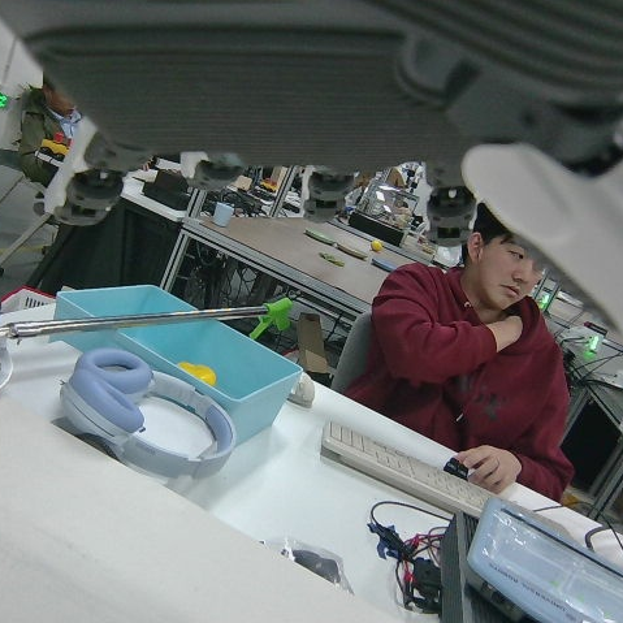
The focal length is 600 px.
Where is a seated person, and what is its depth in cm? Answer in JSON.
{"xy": [467, 350], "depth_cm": 111.9}
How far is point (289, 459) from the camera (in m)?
0.849
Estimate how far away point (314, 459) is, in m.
0.874
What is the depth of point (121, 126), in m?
0.089
